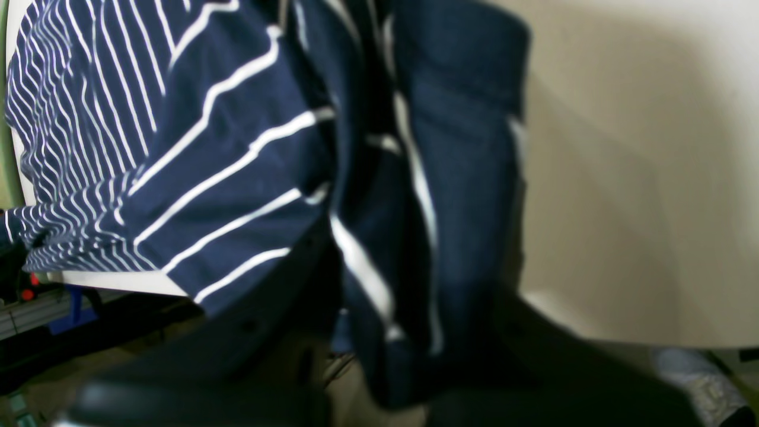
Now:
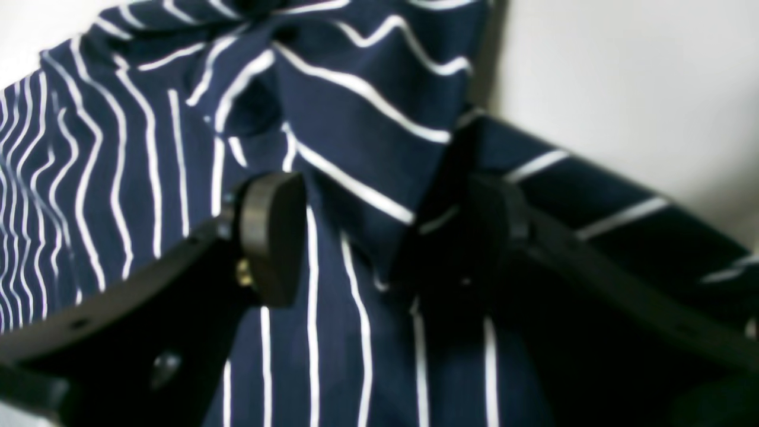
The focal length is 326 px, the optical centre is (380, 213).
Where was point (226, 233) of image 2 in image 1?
moved
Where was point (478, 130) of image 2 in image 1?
moved
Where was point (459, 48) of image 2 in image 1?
moved
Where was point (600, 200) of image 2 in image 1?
moved
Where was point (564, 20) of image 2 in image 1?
out of view
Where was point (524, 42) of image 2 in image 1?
out of view
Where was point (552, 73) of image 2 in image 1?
out of view
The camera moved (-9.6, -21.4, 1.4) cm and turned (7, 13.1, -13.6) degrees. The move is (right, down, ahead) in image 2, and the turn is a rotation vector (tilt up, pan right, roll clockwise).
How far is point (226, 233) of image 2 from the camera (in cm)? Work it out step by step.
Match in image 1: it moved, so can't triangulate
Estimated depth ≈ 7.7 cm
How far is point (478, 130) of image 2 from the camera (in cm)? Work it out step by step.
Match in image 1: it moved, so can't triangulate
Estimated depth ≈ 9.7 cm
